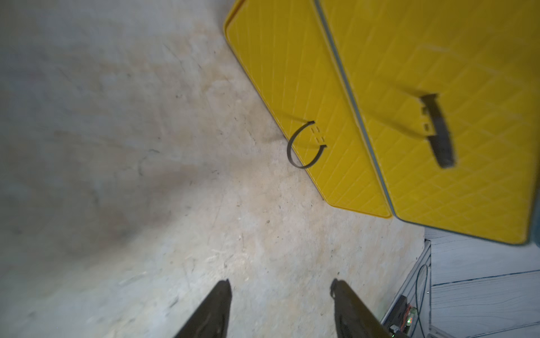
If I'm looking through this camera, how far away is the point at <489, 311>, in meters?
That's 0.485 meters.

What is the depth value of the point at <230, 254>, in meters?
The point at <230, 254> sits about 0.156 meters away.

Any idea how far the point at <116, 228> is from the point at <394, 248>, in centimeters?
About 44.5 centimeters.

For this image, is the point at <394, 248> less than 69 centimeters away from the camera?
Yes

